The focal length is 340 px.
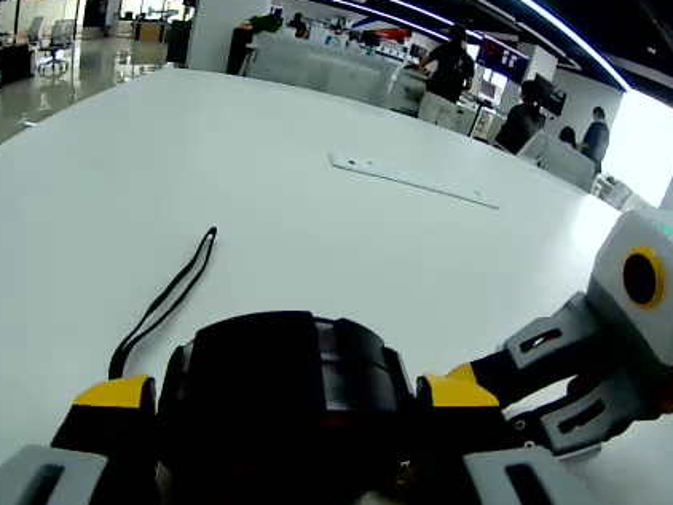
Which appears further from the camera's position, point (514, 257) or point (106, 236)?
point (514, 257)

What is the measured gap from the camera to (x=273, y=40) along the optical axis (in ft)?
2.995

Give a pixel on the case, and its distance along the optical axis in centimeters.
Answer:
(278, 451), 7.8 centimeters

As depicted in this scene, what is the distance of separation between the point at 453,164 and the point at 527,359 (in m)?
0.565

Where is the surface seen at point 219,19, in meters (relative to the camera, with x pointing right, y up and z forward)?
(-1.646, 3.410, 3.850)

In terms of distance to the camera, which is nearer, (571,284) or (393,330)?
(393,330)

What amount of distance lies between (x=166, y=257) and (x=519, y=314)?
0.305 m

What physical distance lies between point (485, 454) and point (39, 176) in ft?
1.265

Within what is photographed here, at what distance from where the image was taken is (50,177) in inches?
9.19

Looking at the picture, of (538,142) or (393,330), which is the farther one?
(538,142)

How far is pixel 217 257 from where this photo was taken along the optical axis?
0.230 metres

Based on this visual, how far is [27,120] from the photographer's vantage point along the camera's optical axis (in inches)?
68.73

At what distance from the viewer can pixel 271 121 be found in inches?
21.06

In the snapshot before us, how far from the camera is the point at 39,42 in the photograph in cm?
275.6

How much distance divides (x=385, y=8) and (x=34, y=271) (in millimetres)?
6685

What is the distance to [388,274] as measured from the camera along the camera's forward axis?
0.900 ft

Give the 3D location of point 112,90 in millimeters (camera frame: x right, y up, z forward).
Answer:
(-446, 324, 508)

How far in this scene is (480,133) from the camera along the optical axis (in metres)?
3.566
